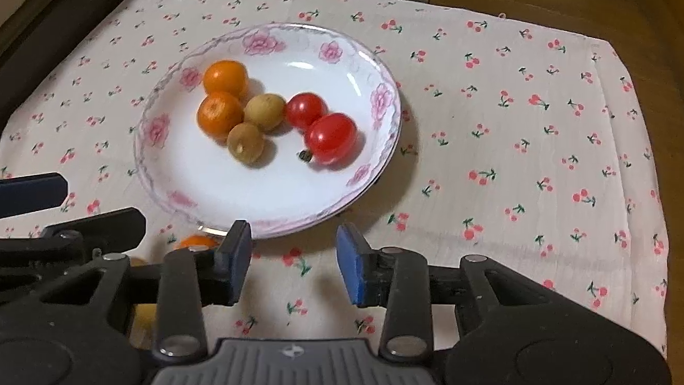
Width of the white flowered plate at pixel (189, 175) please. Roughly 18.2 cm
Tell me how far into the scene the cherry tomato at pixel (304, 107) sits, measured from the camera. Roughly 26.1 cm
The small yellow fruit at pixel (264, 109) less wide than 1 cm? Nope
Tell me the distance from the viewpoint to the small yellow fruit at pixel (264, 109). Roughly 26.5 cm
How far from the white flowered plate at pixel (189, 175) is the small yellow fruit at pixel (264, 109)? Roughly 7.0 cm
